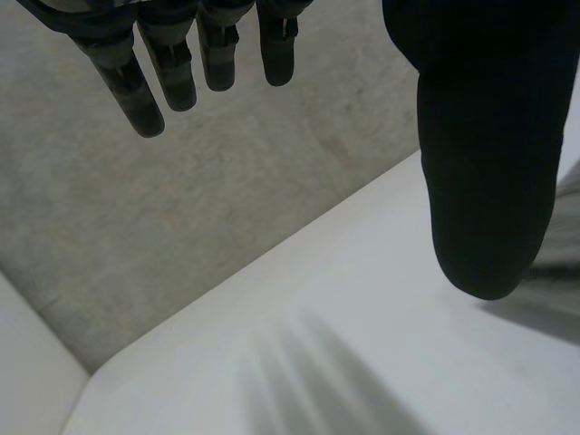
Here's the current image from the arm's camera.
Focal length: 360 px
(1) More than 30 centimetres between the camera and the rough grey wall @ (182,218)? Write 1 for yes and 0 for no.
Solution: 1
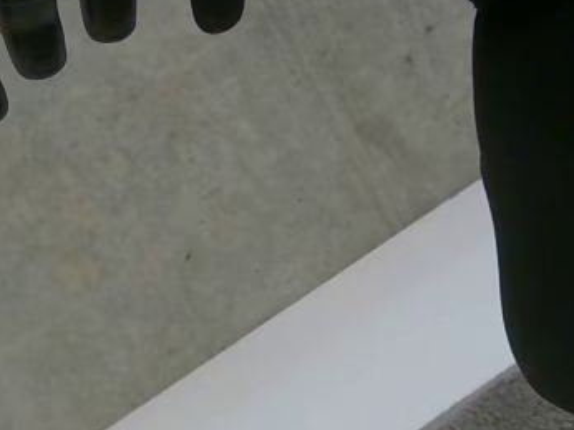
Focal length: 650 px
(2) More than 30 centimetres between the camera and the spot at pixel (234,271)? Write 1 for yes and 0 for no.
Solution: 1
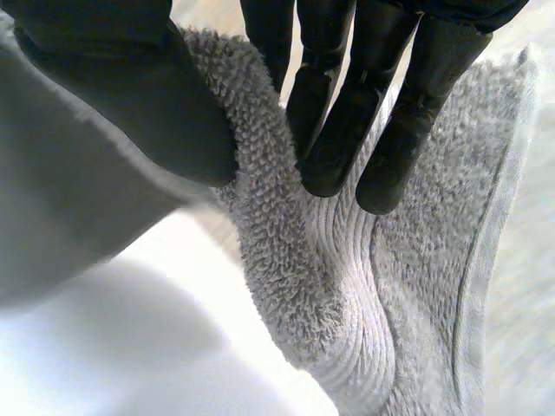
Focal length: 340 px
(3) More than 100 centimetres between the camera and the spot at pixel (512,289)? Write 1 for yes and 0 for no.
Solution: 0
